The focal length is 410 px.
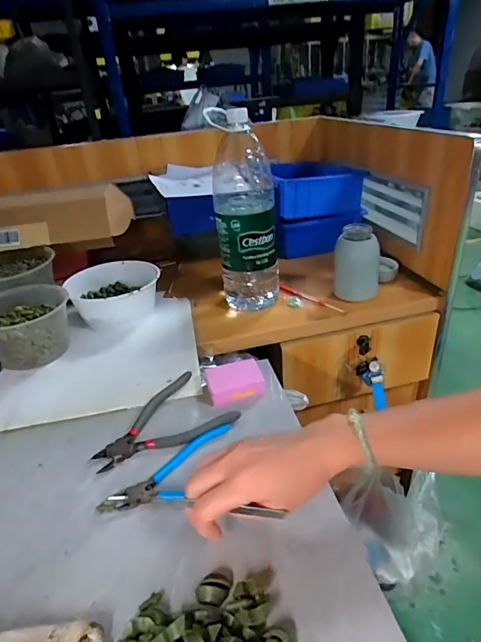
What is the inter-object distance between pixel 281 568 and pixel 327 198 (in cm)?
75.0

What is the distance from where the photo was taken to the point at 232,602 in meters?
0.329

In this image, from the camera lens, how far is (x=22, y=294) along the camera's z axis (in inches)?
27.16

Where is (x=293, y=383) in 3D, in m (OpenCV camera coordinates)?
(0.097, 0.114, 0.748)

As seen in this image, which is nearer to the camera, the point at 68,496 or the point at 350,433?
the point at 350,433

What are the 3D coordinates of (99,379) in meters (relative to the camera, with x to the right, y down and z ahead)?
(-0.211, 0.088, 0.613)

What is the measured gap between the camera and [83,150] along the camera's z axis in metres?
1.042

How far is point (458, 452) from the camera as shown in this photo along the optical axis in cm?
36.4

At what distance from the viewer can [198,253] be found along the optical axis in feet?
3.135

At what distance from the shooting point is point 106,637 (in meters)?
0.326

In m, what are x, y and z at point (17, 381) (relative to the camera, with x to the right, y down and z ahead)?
(-0.331, 0.090, 0.609)

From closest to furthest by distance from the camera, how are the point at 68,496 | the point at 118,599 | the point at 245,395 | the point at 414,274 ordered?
the point at 118,599 → the point at 68,496 → the point at 245,395 → the point at 414,274

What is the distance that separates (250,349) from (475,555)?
2.876 feet

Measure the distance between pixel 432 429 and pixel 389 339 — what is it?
14.87 inches

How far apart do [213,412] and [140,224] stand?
0.746 m

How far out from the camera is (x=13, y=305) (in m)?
0.687

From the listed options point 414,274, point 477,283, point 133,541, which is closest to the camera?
point 133,541

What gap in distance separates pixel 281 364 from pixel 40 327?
0.395 metres

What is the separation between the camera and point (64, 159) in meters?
1.044

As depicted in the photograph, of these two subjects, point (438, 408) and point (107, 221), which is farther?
point (107, 221)

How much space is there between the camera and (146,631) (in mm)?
315

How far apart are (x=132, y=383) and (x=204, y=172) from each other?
658mm

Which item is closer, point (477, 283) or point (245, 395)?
point (245, 395)
